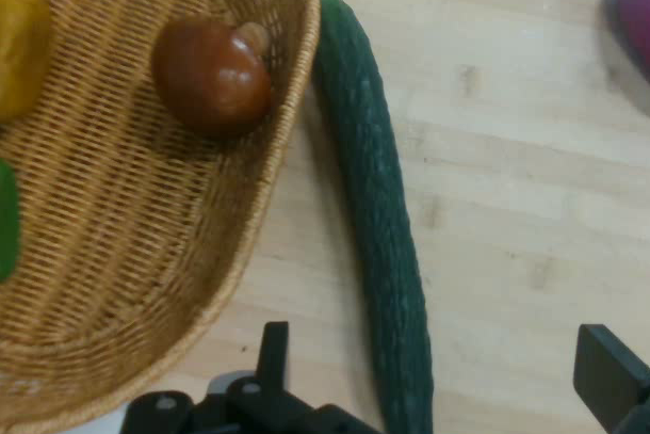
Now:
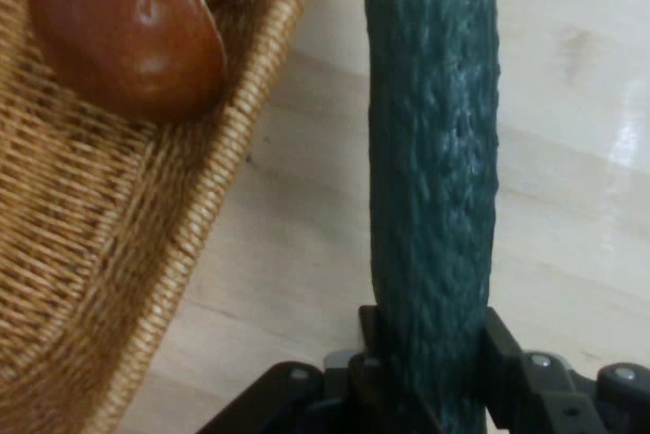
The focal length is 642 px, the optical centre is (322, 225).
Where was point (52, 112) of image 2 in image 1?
[155, 144]
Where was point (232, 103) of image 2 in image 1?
[283, 103]
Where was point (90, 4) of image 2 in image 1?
[198, 62]
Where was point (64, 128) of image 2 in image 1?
[163, 152]
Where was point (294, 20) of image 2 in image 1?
[311, 58]
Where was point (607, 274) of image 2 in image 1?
[511, 205]
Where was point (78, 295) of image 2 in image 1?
[182, 252]
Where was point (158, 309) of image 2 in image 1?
[255, 215]
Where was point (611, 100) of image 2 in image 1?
[494, 104]
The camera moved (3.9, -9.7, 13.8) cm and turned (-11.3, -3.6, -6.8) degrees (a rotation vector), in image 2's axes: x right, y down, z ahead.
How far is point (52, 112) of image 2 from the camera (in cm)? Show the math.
Match in image 1: (155, 144)
Lens distortion: small
Without the rotation = (155, 144) rotated by (11.3, 3.6, 6.8) degrees = (209, -5)
Parallax in x = 209 - 52 = 157 px
Pixels from centre = 209 - 322 = -113 px
Depth = (focal length · move right - pixels from centre · move ahead) / parallax = (642 · 3.9 - (-113) · 13.8) / 157 = (2503.8 - (-1559.4)) / 157 = 4063.2 / 157 = 25.9 cm
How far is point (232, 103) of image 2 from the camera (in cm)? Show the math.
Match in image 1: (283, 103)
Lens distortion: small
Without the rotation = (283, 103) rotated by (11.3, 3.6, 6.8) degrees = (346, -36)
Parallax in y = -36 - 103 = -139 px
Pixels from centre = -36 - 225 = -261 px
Depth = (focal length · move down - pixels from centre · move ahead) / parallax = (642 · (-9.7) - (-261) · 13.8) / (-139) = (-6227.4 - (-3601.8)) / (-139) = -2625.6 / (-139) = 18.9 cm
